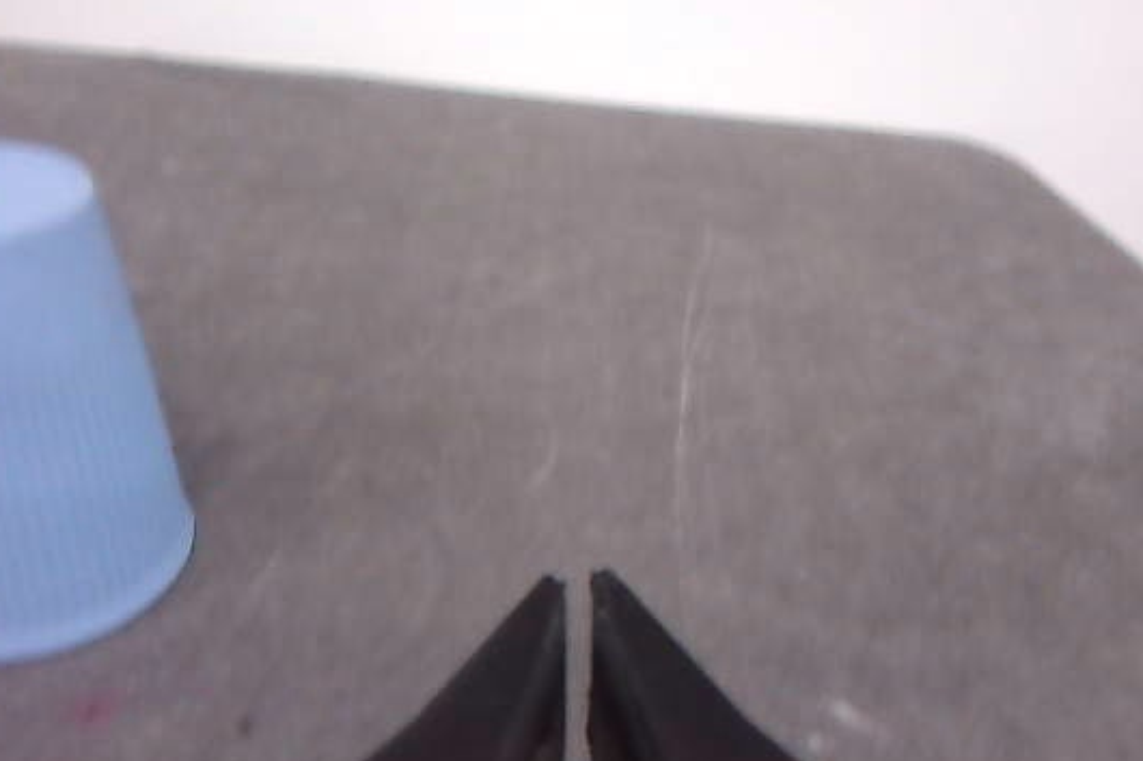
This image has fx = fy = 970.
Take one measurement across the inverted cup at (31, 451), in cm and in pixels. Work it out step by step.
True span ≈ 12.8 cm
Edges: (31, 145), (31, 658)
Span in pixels = 658 - 145 = 513 px
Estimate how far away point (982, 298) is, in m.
0.502
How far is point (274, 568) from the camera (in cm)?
28.4
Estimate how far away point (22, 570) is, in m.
0.237
